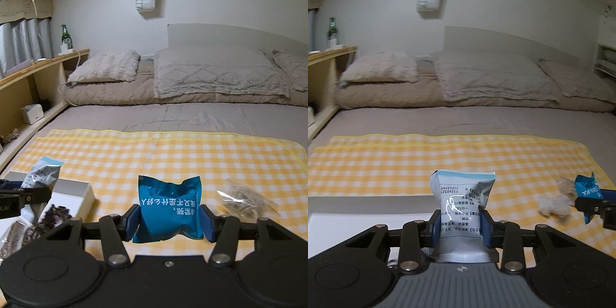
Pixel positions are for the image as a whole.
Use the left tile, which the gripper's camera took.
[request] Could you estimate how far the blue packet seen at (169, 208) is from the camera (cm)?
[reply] It's 12.7 cm away.
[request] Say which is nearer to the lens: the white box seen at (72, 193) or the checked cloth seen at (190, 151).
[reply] The white box sits closer.
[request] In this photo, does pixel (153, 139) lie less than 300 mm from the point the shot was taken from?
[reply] no
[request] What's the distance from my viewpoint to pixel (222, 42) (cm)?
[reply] About 90.6 cm.
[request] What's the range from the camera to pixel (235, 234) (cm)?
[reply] Roughly 6.8 cm from the viewpoint.
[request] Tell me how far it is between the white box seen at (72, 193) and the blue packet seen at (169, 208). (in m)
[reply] The distance is about 0.319 m.
